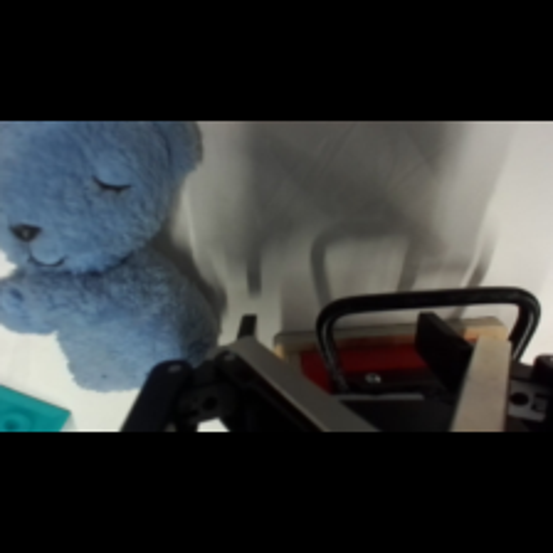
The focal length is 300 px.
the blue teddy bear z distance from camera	104 mm
